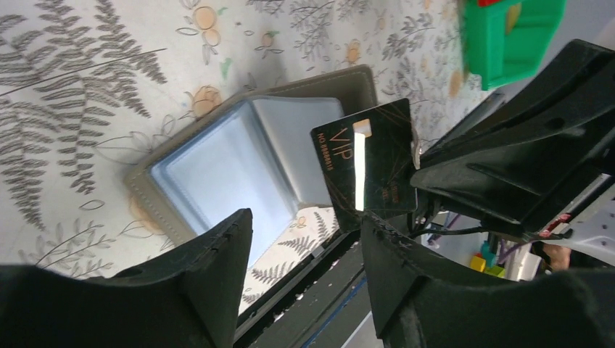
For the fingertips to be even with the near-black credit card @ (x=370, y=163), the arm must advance 3.7 cm.
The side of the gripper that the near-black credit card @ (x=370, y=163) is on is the right.
